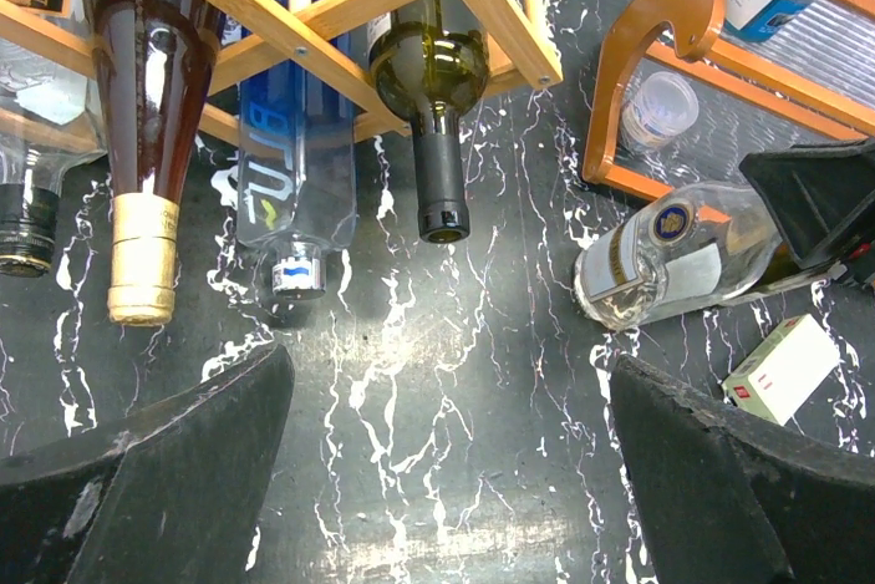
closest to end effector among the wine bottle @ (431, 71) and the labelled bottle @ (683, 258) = the wine bottle
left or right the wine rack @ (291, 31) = left
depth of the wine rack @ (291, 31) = 29 centimeters
